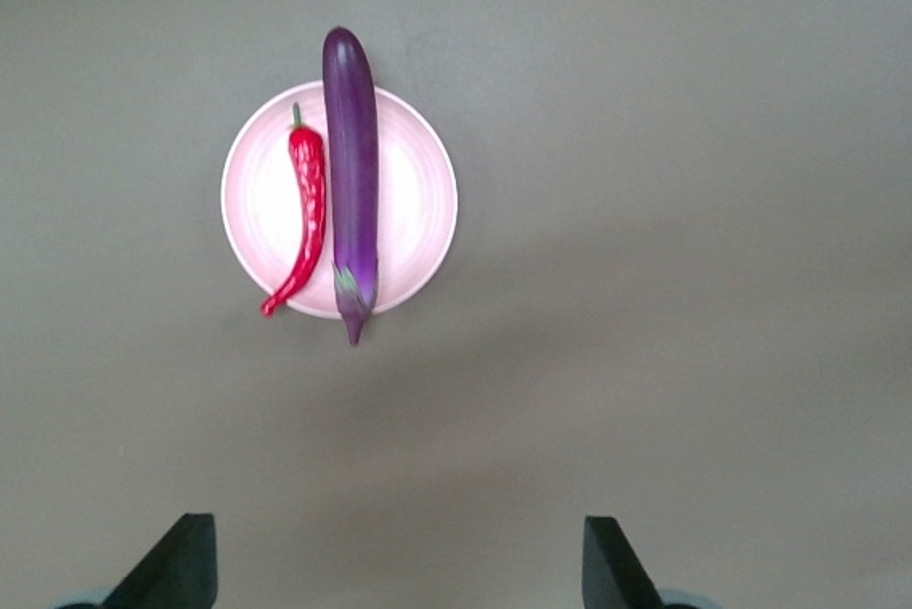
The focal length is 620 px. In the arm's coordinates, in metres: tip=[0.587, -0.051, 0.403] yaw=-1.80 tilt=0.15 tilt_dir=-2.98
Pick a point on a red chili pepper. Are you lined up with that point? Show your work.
Red chili pepper: at (305, 151)
Where the gripper would land: (404, 265)
Error right in the picture ≈ -0.078 m
Error up in the picture ≈ 0.099 m
Picture right, in the arm's axes = (cos(yaw), sin(yaw)) = (cos(-1.80), sin(-1.80)) = (-0.227, -0.974)
Picture up, in the arm's axes = (-sin(yaw), cos(yaw)) = (0.974, -0.227)
Move = error right × picture right + error up × picture up = -0.078 × (-0.227, -0.974) + 0.099 × (0.974, -0.227) = (0.114, 0.053) m
Target = tip + move = (0.587, -0.051) + (0.114, 0.053) = (0.701, 0.002) m
Distance to move = √(0.114² + 0.053²) = 0.126 m
Lined up (within 0.02 m)? 0.126 ≥ 0.02, so no
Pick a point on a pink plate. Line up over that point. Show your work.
Pink plate: at (416, 175)
Where the gripper would land: (404, 265)
Error right in the picture ≈ 0.013 m
Error up in the picture ≈ 0.078 m
Picture right, in the arm's axes = (cos(yaw), sin(yaw)) = (cos(-1.80), sin(-1.80)) = (-0.227, -0.974)
Picture up, in the arm's axes = (-sin(yaw), cos(yaw)) = (0.974, -0.227)
Move = error right × picture right + error up × picture up = 0.013 × (-0.227, -0.974) + 0.078 × (0.974, -0.227) = (0.073, -0.030) m
Target = tip + move = (0.587, -0.051) + (0.073, -0.030) = (0.660, -0.081) m
Distance to move = √(0.073² + (-0.030)²) = 0.079 m
Already lined up (within 0.02 m)? 0.079 ≥ 0.02, so no
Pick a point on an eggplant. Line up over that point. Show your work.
Eggplant: at (349, 94)
Where the gripper would land: (404, 265)
Error right in the picture ≈ -0.038 m
Error up in the picture ≈ 0.142 m
Picture right, in the arm's axes = (cos(yaw), sin(yaw)) = (cos(-1.80), sin(-1.80)) = (-0.227, -0.974)
Picture up, in the arm's axes = (-sin(yaw), cos(yaw)) = (0.974, -0.227)
Move = error right × picture right + error up × picture up = -0.038 × (-0.227, -0.974) + 0.142 × (0.974, -0.227) = (0.147, 0.005) m
Target = tip + move = (0.587, -0.051) + (0.147, 0.005) = (0.734, -0.046) m
Distance to move = √(0.147² + 0.005²) = 0.147 m
Already lined up (within 0.02 m)? 0.147 ≥ 0.02, so no
